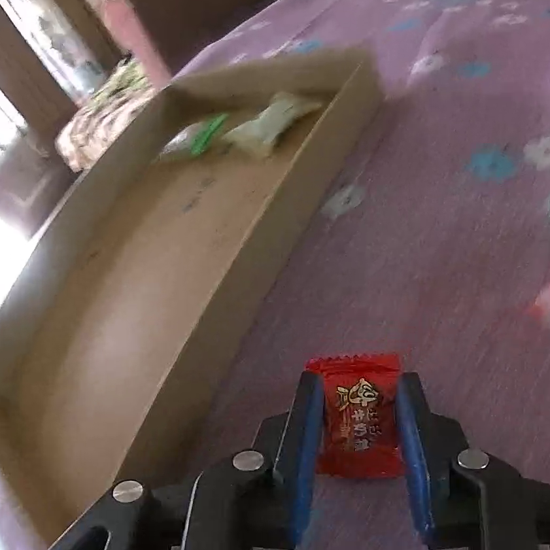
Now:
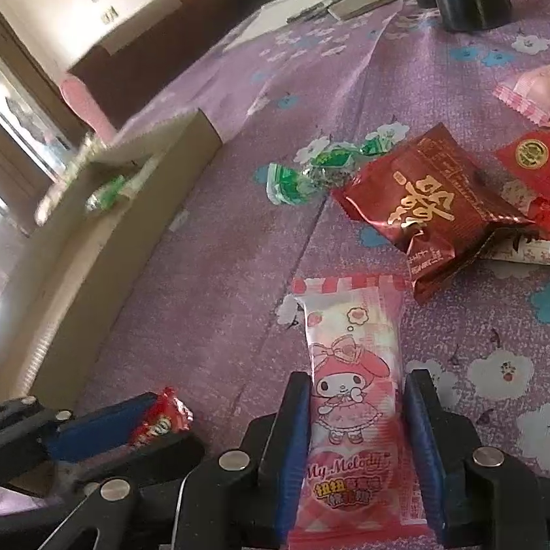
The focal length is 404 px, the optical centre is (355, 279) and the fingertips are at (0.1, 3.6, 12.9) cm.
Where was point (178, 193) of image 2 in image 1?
[337, 159]
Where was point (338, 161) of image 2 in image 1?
out of view
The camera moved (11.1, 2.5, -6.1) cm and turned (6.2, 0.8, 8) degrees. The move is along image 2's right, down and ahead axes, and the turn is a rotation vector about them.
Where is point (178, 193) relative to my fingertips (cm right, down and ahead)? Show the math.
Match in image 1: (337, 159)
Lens distortion: too large to triangulate
Depth by eye ≈ 26.7 cm
Right of the camera ≈ -12.8 cm
Down from the camera ≈ -6.2 cm
Offset = (right, down, depth) - fingertips = (-12.8, -6.2, 26.7) - (0.1, 3.6, 12.9) = (-12.9, -9.8, 13.8) cm
Is that point where the fingertips would close? no
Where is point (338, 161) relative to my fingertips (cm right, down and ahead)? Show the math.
Match in image 1: out of view, so can't triangulate
Depth by eye ≈ 19.7 cm
Right of the camera ≈ -0.9 cm
Down from the camera ≈ -5.9 cm
Offset = (right, down, depth) - fingertips = (-0.9, -5.9, 19.7) - (0.1, 3.6, 12.9) = (-1.0, -9.5, 6.8) cm
Is that point where the fingertips would close? no
